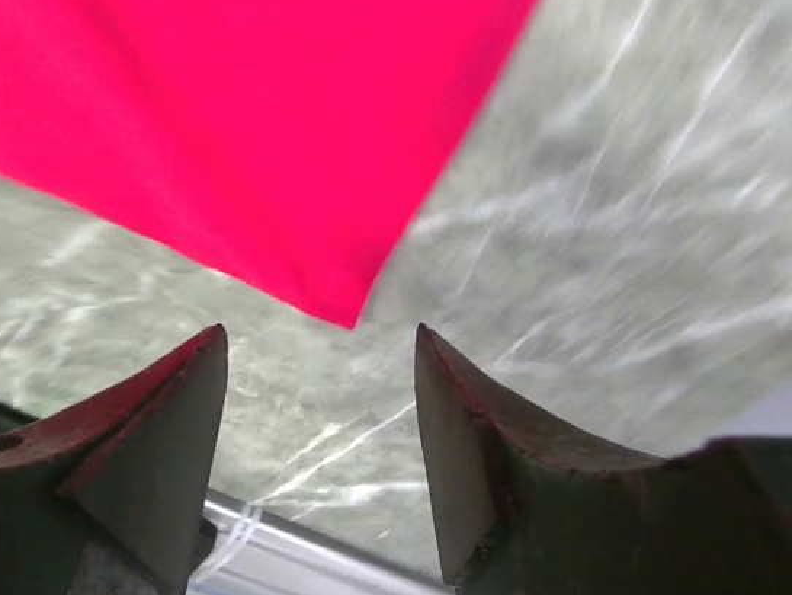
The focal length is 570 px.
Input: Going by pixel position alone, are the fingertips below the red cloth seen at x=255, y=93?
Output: Yes.
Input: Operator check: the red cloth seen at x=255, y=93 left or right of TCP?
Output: Left.
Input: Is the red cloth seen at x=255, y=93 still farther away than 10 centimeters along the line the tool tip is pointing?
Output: No.
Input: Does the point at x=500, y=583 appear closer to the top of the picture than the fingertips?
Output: No.
